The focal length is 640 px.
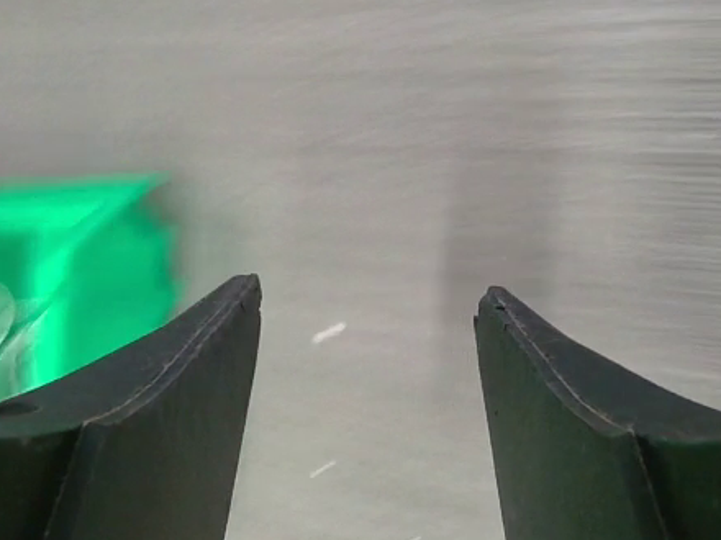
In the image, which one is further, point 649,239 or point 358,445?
point 358,445

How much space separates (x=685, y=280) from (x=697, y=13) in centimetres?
10.3

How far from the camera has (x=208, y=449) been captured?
11.1 cm

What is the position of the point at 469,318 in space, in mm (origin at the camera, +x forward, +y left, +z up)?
(272, -46, -20)

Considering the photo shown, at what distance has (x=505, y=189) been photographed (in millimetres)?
266

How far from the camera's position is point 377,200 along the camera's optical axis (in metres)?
0.289

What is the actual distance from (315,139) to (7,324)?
202mm

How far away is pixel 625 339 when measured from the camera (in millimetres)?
248

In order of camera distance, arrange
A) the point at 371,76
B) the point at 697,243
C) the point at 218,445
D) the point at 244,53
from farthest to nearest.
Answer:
the point at 244,53 > the point at 371,76 > the point at 697,243 > the point at 218,445

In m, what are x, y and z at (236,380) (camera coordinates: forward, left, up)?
(0.131, 0.025, -0.022)

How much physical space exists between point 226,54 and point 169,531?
27.6 centimetres

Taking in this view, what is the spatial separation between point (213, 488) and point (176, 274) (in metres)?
0.228

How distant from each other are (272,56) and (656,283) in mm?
204

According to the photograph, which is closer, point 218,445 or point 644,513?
point 644,513

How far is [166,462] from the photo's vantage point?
3.56 inches

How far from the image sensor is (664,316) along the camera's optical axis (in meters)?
0.242

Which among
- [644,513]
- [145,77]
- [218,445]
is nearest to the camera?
[644,513]

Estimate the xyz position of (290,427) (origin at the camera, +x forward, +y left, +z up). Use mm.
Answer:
(306, 32, -73)

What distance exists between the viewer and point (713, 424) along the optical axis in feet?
0.235

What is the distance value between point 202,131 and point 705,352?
0.822ft

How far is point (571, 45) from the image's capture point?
0.255 m

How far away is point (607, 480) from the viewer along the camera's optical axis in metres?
0.069
